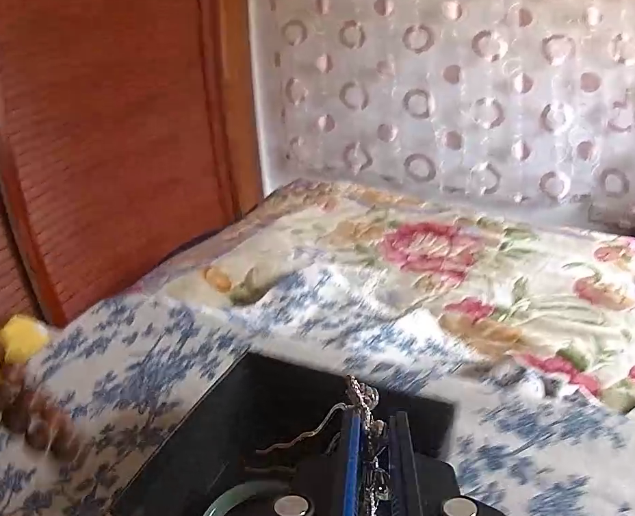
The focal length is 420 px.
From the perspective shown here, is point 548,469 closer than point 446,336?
Yes

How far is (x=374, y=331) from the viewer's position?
2.281ft

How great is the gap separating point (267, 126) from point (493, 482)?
2.29 m

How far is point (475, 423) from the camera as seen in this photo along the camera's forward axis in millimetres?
239

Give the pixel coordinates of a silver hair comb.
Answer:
[366,401]

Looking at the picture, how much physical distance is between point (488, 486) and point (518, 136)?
1853 mm

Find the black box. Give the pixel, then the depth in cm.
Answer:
(171,469), 18.6 cm

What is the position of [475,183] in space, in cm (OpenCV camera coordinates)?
(74.2, -37.4, 190.8)

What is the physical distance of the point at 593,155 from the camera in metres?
1.56

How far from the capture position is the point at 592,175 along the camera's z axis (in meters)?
1.61

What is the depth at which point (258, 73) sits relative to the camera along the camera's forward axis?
216.3 centimetres

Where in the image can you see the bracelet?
[3, 380]

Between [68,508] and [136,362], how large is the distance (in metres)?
0.15

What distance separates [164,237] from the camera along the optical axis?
45.48 inches

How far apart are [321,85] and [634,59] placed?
1.50 metres

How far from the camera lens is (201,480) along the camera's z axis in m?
0.20

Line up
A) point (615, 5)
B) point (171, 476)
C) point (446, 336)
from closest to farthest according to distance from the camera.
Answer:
point (171, 476) → point (446, 336) → point (615, 5)

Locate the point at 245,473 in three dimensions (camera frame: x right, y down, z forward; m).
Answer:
(-0.046, 0.125, 0.224)

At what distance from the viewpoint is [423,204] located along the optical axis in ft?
4.38

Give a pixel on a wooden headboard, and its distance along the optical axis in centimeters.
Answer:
(89, 100), 84.9 centimeters

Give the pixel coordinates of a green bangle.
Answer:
(219, 510)

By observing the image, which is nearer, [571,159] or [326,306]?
[326,306]
